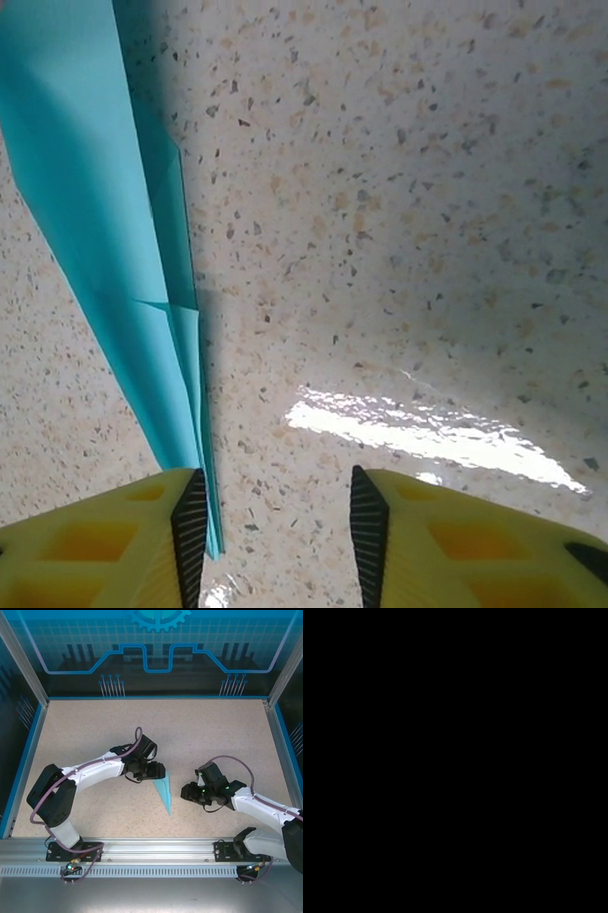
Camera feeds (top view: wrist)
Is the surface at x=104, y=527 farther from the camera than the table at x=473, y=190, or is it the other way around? table at x=473, y=190
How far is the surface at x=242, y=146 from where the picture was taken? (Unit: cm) 13.7
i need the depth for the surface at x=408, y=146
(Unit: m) 0.114
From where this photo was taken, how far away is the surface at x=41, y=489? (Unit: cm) 23.4
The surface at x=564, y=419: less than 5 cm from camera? No.
